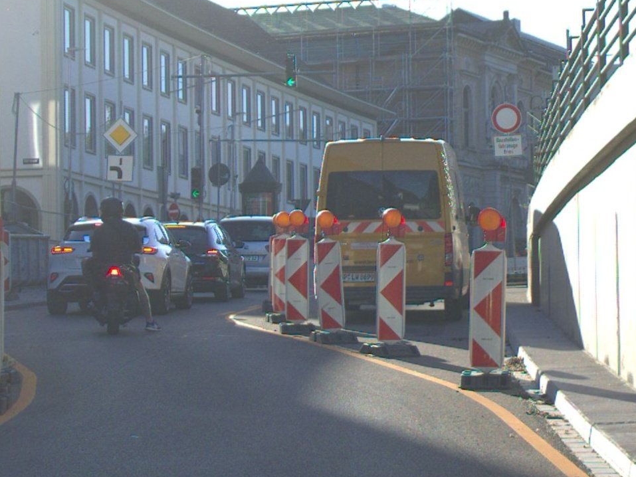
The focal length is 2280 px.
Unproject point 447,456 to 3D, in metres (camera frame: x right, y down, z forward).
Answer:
(0.82, 1.37, 14.37)

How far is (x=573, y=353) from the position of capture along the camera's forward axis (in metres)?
22.3

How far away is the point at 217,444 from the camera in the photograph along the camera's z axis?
14954 millimetres

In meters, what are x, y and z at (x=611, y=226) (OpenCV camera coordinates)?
(2.76, -0.11, 21.47)

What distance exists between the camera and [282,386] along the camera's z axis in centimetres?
1978

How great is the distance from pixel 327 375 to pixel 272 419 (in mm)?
4289

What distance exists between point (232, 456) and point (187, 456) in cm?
29

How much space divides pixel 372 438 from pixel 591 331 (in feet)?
28.8

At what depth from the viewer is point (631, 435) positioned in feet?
47.4

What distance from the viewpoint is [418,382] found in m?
20.3

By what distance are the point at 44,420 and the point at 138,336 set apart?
36.8 feet

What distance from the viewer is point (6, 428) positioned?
15897 millimetres

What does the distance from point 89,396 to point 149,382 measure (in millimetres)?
1680

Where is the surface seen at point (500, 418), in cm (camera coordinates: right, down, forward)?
(136, 133, 1698)

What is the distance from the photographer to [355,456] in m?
14.4

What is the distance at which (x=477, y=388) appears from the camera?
19684 millimetres

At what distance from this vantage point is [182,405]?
1783cm
